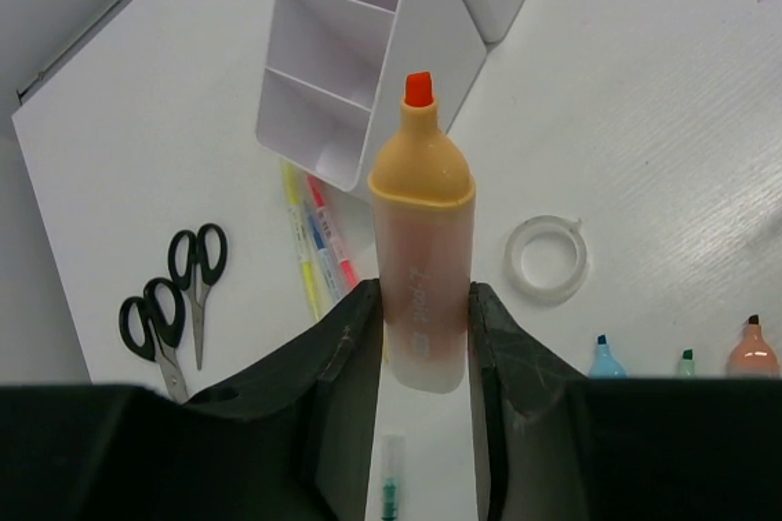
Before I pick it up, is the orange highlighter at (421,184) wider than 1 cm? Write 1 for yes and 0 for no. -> 1
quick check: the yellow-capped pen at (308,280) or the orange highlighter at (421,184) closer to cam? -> Looks like the orange highlighter.
